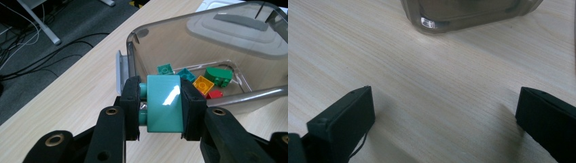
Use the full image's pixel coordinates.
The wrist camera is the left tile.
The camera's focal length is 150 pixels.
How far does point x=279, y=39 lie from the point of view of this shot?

The depth is 9.3 inches.

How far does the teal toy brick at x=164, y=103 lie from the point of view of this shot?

The depth is 3.5 inches.

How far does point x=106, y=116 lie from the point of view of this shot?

The depth is 2.7 inches.

